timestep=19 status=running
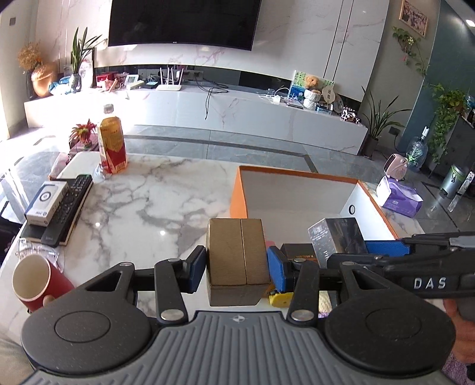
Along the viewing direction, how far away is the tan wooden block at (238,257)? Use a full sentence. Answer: From the lens, the tan wooden block at (238,257) is about 142 millimeters away.
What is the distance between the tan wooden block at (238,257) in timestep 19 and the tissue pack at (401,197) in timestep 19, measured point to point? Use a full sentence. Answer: Taking depth into account, the tan wooden block at (238,257) in timestep 19 and the tissue pack at (401,197) in timestep 19 are 677 millimeters apart.
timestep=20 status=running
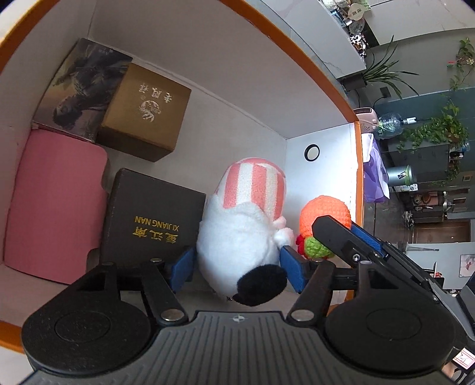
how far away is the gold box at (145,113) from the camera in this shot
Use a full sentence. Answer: The gold box at (145,113) sits 123 millimeters from the camera.
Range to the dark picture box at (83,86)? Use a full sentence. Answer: The camera is separated from the dark picture box at (83,86) by 109 millimeters.
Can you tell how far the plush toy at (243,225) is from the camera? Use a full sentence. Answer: The distance from the camera to the plush toy at (243,225) is 132 millimeters.
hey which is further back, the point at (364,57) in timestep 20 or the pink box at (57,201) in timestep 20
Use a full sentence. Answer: As for the point at (364,57) in timestep 20 and the pink box at (57,201) in timestep 20, the farther away is the point at (364,57) in timestep 20.
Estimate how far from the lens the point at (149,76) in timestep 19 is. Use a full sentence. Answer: The point at (149,76) in timestep 19 lies at roughly 1586 millimeters from the camera.
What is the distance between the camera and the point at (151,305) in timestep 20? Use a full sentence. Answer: The picture puts the point at (151,305) in timestep 20 at a depth of 64 millimeters.
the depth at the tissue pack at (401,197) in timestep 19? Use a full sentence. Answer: Along the camera's viewing axis, the tissue pack at (401,197) in timestep 19 is 571 millimeters out.
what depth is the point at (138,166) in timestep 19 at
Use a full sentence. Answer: The point at (138,166) in timestep 19 sits 564 millimeters from the camera.
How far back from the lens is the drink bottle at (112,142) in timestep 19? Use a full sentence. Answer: The distance from the camera to the drink bottle at (112,142) in timestep 19 comes out to 465 millimeters.
